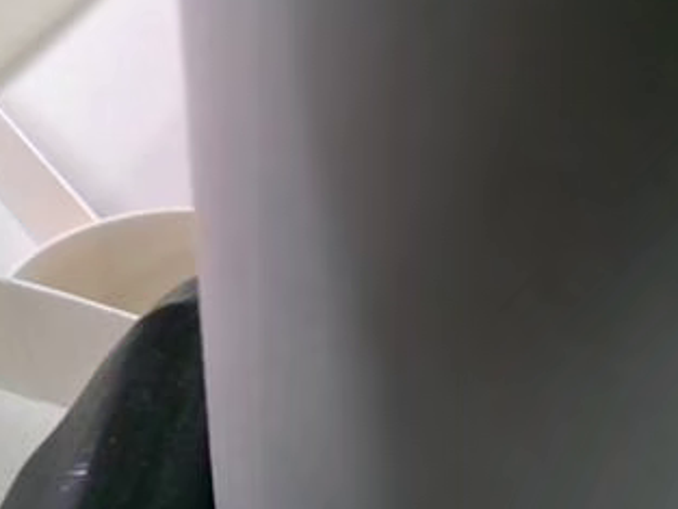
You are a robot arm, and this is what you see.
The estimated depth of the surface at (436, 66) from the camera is 4.3 centimeters.
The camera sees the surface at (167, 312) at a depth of 7.3 centimeters.
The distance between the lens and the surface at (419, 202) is 4.7 centimeters.
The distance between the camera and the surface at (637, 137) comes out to 4.2 centimeters.
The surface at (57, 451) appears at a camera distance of 6.5 centimeters.
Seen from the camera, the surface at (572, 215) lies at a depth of 4.5 centimeters.
